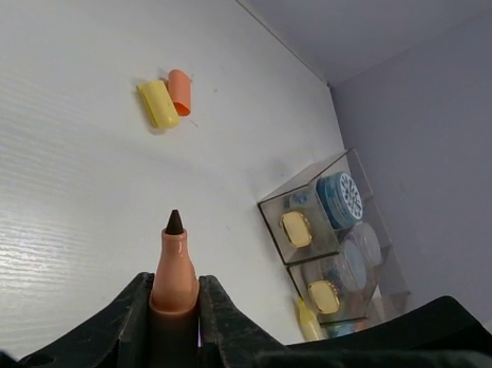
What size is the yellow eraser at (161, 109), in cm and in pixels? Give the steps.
Real size ≈ 4.1 cm
Opposite edges: (149, 81), (169, 128)
Size in pixels = √((169 - 149)² + (128 - 81)²) = 51 px
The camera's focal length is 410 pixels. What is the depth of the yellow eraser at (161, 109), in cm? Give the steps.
Distance = focal length × real size / size in pixels = 410 × 4.1 / 51 = 33.0 cm
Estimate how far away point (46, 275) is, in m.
0.237
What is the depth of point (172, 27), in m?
0.421
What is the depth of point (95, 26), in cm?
32.9
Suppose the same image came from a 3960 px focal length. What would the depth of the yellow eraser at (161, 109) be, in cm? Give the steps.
Distance = focal length × real size / size in pixels = 3960 × 4.1 / 51 = 318.4 cm
